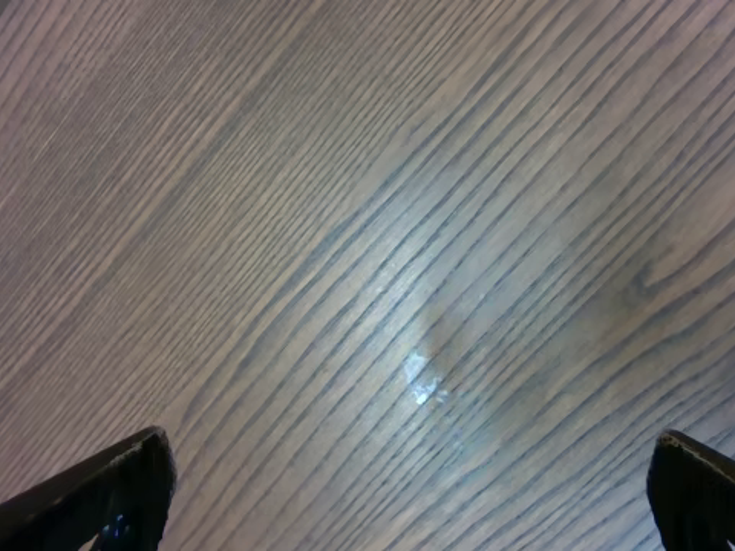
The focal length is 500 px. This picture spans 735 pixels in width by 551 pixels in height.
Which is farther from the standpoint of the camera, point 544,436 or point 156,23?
point 156,23

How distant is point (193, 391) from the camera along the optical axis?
0.895 feet

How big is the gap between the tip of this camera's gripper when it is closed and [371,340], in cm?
14.8

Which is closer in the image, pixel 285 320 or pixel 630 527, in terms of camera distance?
pixel 630 527

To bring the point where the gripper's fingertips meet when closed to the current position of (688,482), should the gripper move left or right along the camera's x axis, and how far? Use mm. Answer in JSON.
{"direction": "right", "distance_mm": 45}

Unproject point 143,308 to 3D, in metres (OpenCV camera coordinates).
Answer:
(-0.122, 0.018, 0.283)

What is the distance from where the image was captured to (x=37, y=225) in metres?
0.306

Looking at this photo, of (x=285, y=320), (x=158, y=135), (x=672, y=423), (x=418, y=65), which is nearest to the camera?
(x=672, y=423)

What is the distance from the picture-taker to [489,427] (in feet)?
0.735

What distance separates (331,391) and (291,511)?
66mm

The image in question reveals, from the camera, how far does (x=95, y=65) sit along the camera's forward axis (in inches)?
11.57

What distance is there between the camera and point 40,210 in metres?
0.306

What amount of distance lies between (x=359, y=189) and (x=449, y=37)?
83 mm

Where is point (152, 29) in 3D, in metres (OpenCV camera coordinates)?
(-0.118, -0.136, 0.282)

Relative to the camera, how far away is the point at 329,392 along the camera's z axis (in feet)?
0.816

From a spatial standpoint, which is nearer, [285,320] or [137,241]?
[285,320]

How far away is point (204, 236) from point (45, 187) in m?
0.111

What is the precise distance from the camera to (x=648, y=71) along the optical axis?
0.204 meters

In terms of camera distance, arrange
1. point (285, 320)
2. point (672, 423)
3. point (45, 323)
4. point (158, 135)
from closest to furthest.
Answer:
point (672, 423), point (285, 320), point (158, 135), point (45, 323)

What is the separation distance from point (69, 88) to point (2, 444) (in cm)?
21.5

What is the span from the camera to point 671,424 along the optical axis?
0.658ft

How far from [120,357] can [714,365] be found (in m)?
0.297

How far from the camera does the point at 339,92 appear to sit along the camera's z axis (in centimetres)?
24.8

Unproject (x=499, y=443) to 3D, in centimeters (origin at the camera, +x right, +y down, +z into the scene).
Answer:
(6.1, 7.7, 22.3)

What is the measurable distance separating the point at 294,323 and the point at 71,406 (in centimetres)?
14.8

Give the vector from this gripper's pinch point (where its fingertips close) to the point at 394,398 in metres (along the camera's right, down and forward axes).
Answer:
(0.005, 0.025, 0.144)

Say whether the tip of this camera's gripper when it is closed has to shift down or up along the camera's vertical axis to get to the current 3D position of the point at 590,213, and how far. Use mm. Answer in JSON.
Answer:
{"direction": "up", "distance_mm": 62}
